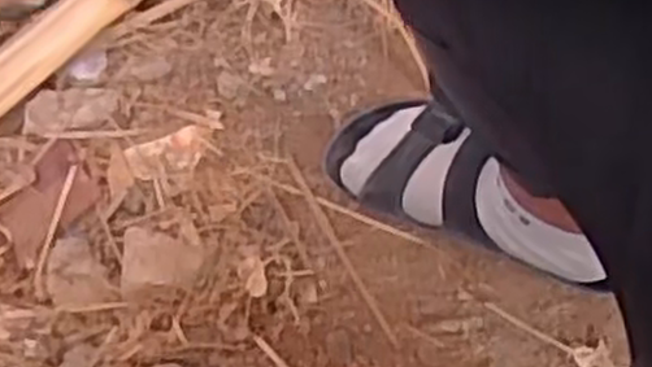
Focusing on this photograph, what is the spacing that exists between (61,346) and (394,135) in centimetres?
31.6

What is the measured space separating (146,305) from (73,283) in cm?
6.7

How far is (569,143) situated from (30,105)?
52.0 cm

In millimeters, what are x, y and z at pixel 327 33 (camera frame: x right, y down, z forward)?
(2, -134, 898)

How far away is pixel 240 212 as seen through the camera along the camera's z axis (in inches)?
33.14

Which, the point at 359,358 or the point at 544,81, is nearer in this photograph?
the point at 544,81

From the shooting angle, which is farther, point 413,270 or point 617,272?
point 413,270

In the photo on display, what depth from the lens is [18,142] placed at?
2.816 ft

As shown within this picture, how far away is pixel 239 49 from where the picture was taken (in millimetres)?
900

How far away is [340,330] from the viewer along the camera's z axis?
82.5 cm

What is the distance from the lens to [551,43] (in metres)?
0.487

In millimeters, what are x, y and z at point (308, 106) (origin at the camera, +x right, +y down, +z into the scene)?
(-15, -67, 882)

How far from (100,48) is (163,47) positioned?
52mm

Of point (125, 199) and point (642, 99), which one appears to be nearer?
point (642, 99)

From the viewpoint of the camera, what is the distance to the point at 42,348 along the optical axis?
809mm

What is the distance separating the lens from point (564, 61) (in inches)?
19.16

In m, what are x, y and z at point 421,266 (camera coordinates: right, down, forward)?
(0.081, 0.070, 0.848)

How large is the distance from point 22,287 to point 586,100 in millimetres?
516

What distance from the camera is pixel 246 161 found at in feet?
2.817

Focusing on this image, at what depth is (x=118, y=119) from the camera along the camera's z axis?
2.813ft

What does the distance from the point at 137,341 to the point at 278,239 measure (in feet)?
0.452
